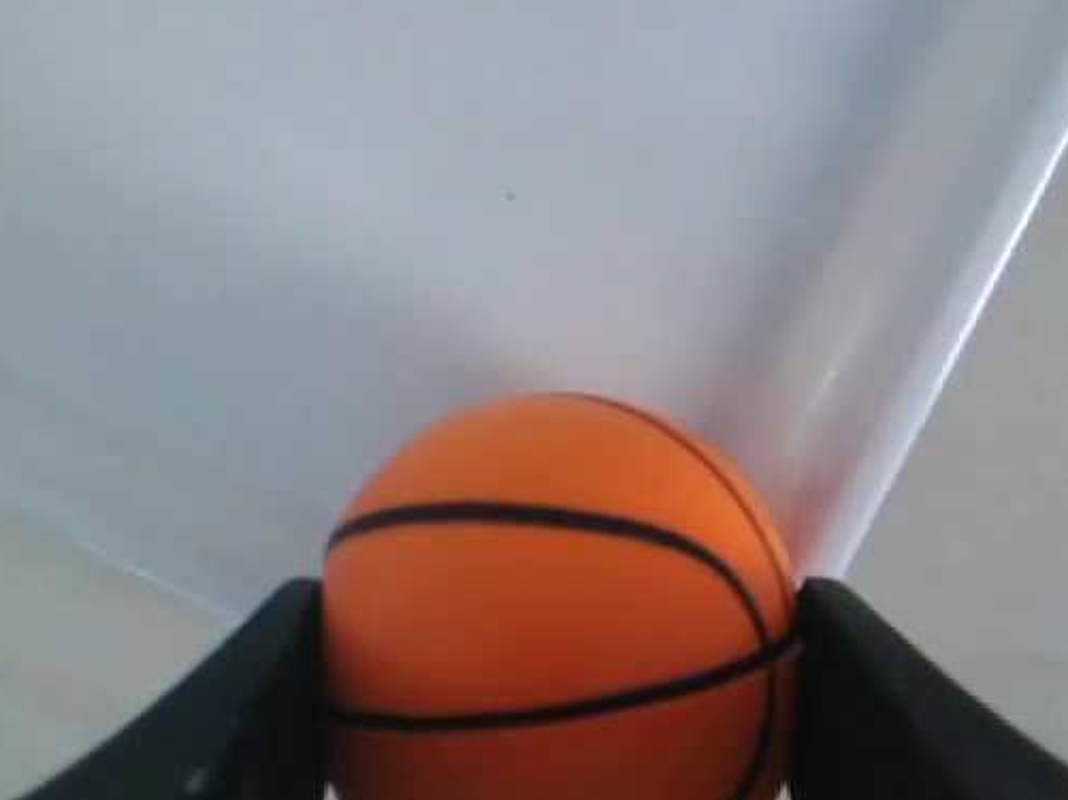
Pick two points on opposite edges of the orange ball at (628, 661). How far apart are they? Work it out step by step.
True size ≈ 4.8 cm
Edges: (327, 661), (794, 661)
Size in the image = 794 - 327 = 467 px
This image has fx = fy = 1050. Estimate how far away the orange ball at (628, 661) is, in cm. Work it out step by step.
Distance = focal length × true size / size in the image = 1050 × 4.8 / 467 = 10.8 cm
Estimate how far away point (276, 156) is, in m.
0.156
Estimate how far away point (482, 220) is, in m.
0.151
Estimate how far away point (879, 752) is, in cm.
9.2
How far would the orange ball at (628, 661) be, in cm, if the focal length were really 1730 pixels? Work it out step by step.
Distance = focal length × true size / size in the image = 1730 × 4.8 / 467 = 17.8 cm
